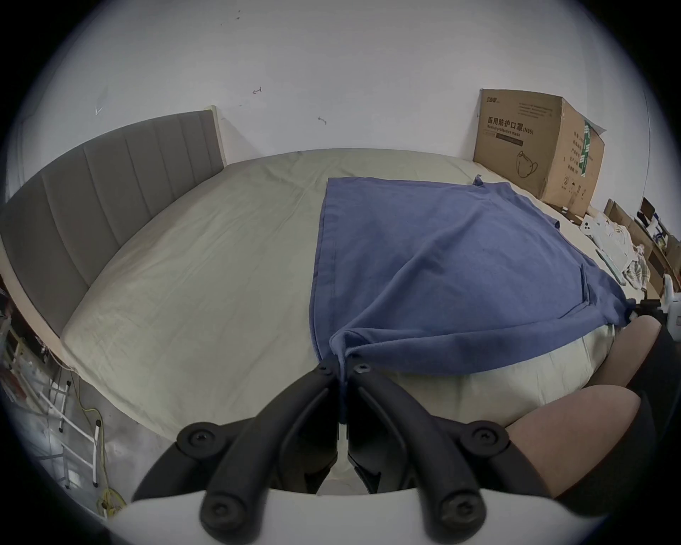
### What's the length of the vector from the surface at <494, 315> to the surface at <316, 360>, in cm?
18.2

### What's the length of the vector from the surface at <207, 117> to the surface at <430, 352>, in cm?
124.3

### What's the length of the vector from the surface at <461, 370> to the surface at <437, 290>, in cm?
8.6

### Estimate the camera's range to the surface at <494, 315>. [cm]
16.6

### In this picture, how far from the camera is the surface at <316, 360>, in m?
0.155

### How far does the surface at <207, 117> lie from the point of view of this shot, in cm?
66.5

